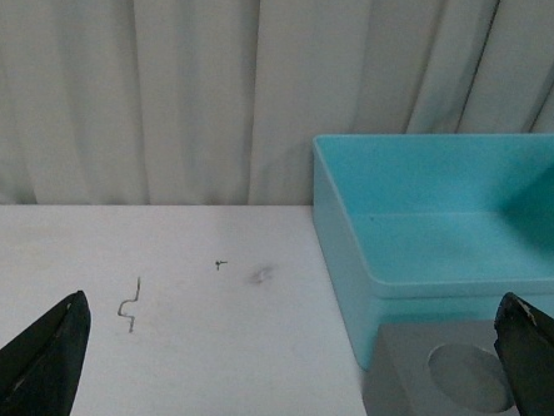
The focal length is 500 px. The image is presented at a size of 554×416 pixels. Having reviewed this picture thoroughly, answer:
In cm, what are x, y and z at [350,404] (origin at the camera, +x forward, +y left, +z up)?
(38.5, -5.5, -14.8)

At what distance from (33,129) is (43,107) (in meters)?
0.032

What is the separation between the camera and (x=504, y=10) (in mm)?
486

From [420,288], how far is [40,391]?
0.996 ft

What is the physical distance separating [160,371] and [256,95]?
280mm

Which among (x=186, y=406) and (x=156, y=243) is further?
(x=156, y=243)

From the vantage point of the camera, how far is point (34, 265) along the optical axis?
0.493 m

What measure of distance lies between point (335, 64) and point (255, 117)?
97 mm

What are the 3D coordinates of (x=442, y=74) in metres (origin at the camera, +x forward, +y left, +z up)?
(0.517, -0.167, 0.136)

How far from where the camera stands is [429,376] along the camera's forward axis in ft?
1.018

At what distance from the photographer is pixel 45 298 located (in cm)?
45.6

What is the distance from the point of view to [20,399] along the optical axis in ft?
0.237

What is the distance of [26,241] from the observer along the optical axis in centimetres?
52.5

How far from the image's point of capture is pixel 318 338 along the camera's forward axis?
1.432 ft

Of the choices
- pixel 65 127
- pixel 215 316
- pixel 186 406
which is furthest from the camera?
pixel 65 127

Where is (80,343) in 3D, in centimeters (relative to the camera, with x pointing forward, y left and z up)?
(9.4, 3.8, -2.6)

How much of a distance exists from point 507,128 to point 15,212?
572 mm

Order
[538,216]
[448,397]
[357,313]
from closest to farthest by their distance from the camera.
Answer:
[448,397] → [357,313] → [538,216]

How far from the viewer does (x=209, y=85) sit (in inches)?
19.90

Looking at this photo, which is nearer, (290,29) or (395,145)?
(290,29)

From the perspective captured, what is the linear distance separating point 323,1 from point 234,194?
0.798 ft

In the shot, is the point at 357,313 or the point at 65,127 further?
the point at 65,127

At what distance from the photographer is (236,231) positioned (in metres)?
0.560
